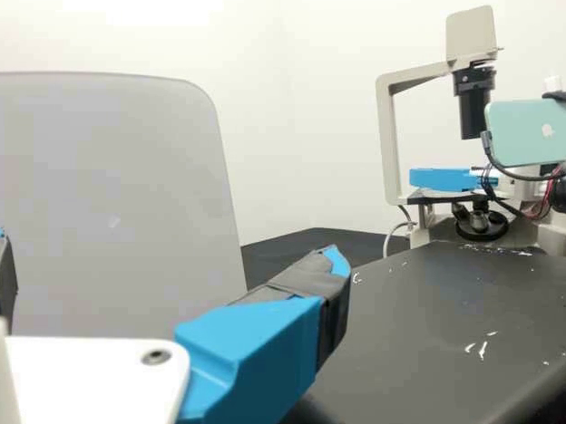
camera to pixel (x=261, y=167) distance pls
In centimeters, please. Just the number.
116.1
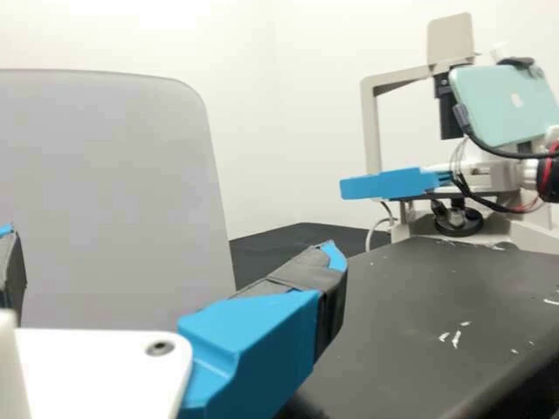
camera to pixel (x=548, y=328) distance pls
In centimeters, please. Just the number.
23.1
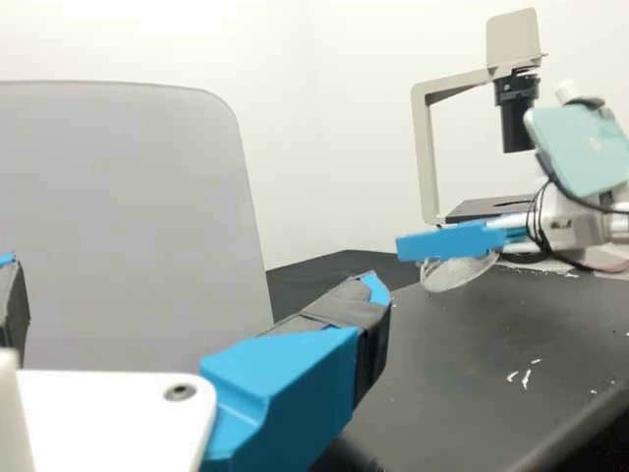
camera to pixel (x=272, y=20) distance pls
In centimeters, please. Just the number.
113.4
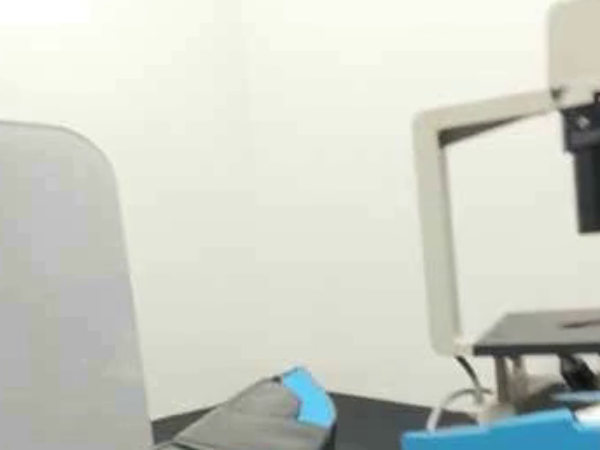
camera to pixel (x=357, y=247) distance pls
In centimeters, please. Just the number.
112.0
